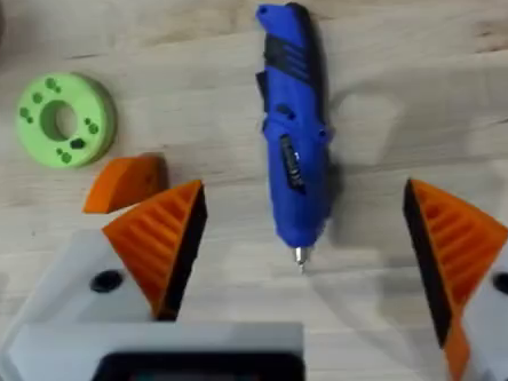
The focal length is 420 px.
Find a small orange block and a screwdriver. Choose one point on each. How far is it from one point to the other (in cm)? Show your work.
Small orange block: pixel (126, 183), depth ≈ 33.5 cm
Screwdriver: pixel (294, 131), depth ≈ 33.5 cm
Offset across the image ≈ 14.1 cm
Depth offset = 33.5 − 33.5 = 0.0 cm
Total distance = √(offset across the image² + depth offset²) = √(14.1² + 0.0²) = 14.1 cm
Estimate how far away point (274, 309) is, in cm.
39.3
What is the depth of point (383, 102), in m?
0.36
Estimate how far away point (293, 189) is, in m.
0.34
